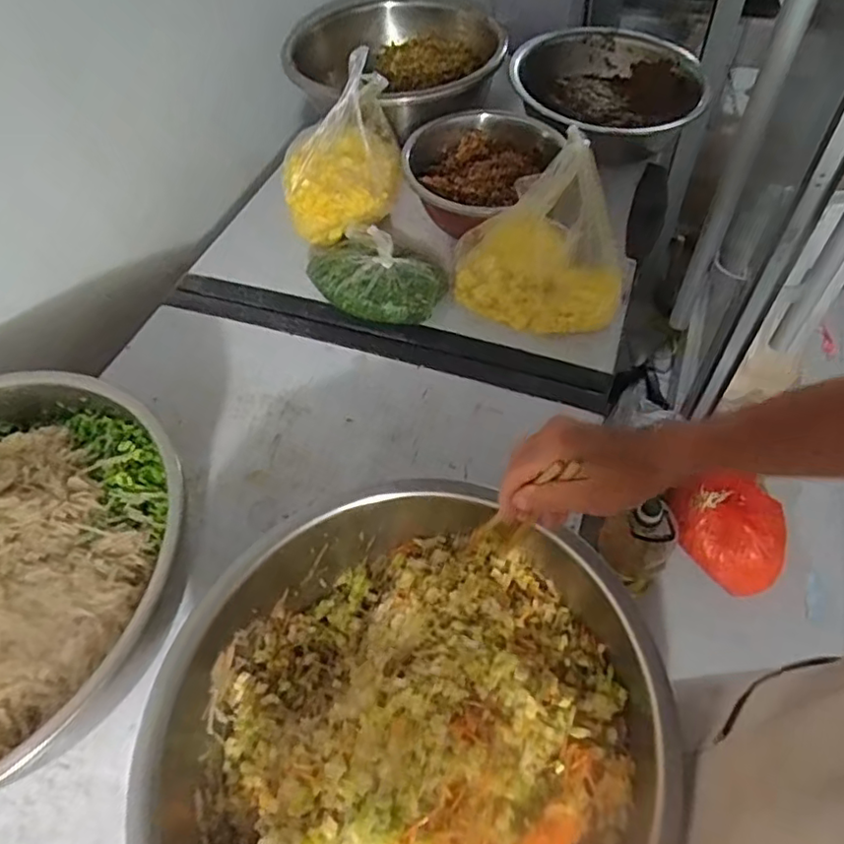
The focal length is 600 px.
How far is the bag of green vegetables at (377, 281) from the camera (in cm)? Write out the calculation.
Edge pixels: (307, 275), (447, 276)
Actual size ≈ 19.7 cm
Size in pixels = √((447 - 307)² + (276 - 275)²) = 140 px
Distance from the camera = focal length · actual size / size in pixels = 600 · 19.7 / 140 = 84.4 cm
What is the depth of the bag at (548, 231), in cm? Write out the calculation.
Edge pixels: (571, 126), (571, 334)
Actual size ≈ 26.9 cm
Size in pixels = 334 - 126 = 208 px
Distance from the camera = focal length · actual size / size in pixels = 600 · 26.9 / 208 = 77.6 cm
